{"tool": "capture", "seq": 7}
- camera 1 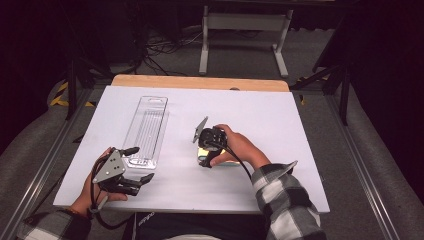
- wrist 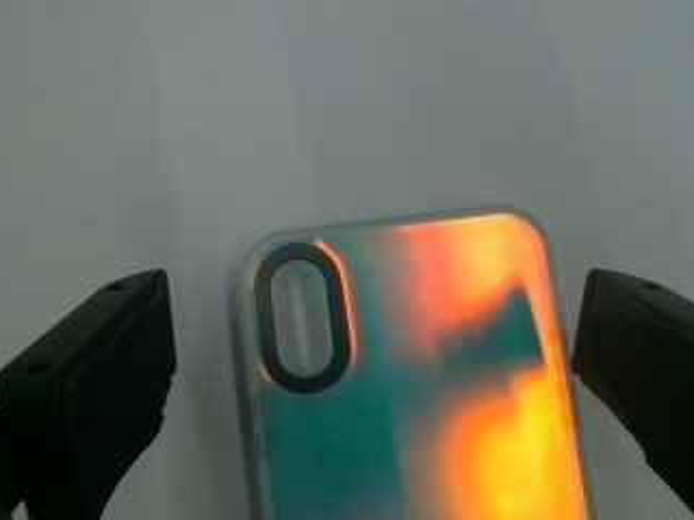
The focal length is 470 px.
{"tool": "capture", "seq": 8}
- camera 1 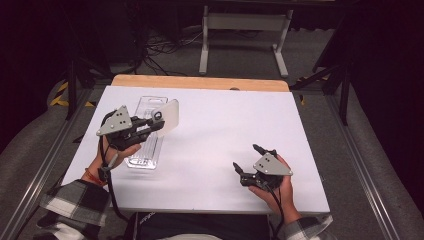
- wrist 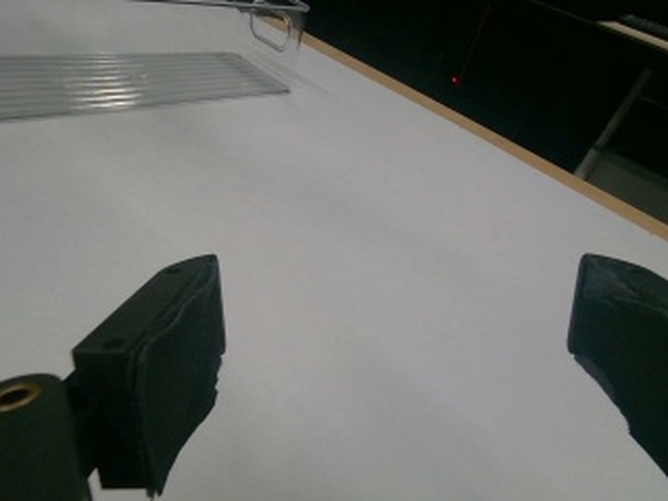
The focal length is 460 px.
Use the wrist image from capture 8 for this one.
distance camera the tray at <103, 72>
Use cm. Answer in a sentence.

The tray at <103, 72> has a depth from the camera of 35.2 cm.

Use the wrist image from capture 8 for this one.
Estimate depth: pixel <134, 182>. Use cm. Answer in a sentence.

Pixel <134, 182> appears at a camera distance of 25.7 cm.

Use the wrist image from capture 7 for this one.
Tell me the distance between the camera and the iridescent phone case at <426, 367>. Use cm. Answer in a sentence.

The camera sees the iridescent phone case at <426, 367> at a depth of 11.7 cm.

